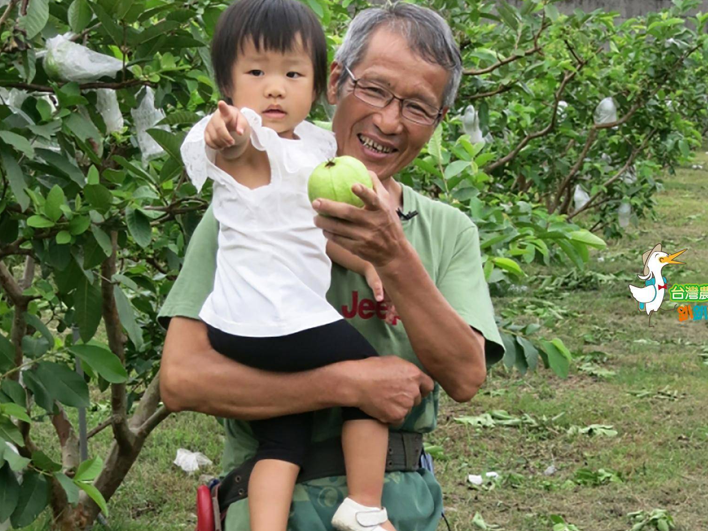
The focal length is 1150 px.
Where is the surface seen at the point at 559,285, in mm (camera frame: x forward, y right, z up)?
(7833, 1398, -138)

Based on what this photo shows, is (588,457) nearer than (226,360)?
No

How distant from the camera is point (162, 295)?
3.21 metres

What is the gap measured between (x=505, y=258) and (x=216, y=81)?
109 centimetres

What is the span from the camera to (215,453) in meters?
4.72

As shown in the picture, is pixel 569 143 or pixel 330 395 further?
pixel 569 143

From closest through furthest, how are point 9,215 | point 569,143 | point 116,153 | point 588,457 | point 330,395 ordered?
point 330,395
point 9,215
point 116,153
point 588,457
point 569,143

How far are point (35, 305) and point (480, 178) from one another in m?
1.25

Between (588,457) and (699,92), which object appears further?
(699,92)

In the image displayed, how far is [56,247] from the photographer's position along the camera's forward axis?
2.37 metres

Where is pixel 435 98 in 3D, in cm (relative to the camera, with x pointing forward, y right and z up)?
(196, 14, 29)

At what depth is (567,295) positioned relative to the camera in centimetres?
760

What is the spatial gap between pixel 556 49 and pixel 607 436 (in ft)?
7.59

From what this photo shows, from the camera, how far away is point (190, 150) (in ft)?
6.04

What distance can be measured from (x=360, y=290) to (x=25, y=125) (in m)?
0.81

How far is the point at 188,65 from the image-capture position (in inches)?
97.4

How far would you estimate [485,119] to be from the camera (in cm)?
477

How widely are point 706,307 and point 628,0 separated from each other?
8.07 m

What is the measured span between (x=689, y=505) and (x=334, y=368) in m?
2.94

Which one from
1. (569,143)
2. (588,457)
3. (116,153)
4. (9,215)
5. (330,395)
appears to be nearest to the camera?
(330,395)

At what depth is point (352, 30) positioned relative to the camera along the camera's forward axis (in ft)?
6.65

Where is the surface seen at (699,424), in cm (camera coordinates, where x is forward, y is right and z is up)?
(517, 155, -72)

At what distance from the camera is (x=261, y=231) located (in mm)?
1799
